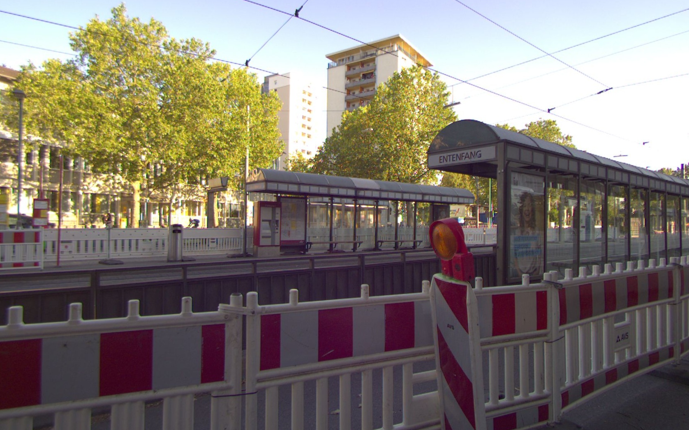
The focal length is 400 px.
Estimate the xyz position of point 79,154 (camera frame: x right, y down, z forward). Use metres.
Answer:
(-24.45, -5.41, 36.57)

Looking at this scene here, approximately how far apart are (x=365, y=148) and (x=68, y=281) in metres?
44.5

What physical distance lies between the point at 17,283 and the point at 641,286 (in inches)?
451

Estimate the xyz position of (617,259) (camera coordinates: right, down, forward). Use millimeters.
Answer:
(2352, 370, 3569)

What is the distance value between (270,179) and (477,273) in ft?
28.7

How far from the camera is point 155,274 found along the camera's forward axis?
9.99 m

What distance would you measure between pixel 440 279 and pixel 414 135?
3884cm

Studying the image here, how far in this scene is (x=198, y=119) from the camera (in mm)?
30559

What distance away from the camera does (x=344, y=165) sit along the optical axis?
187 ft

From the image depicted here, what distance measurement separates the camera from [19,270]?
292 centimetres

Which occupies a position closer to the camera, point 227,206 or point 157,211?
point 157,211

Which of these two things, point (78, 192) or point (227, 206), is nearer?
point (78, 192)

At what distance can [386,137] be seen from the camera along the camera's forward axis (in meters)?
42.6

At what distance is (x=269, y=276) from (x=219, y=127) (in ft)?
102

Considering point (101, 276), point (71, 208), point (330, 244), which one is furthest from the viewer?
point (71, 208)

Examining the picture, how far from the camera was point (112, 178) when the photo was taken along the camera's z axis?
130ft

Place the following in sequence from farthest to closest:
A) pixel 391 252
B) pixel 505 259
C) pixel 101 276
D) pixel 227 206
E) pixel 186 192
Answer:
pixel 227 206 > pixel 186 192 > pixel 391 252 > pixel 101 276 > pixel 505 259

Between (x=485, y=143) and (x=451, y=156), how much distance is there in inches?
28.8

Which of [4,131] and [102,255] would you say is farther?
[4,131]

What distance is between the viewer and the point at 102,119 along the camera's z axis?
26.4m

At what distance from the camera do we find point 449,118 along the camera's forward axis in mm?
7389

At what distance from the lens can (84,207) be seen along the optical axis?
123 feet

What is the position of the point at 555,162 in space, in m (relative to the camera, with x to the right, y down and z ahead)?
(4.04, -0.96, 7.91)
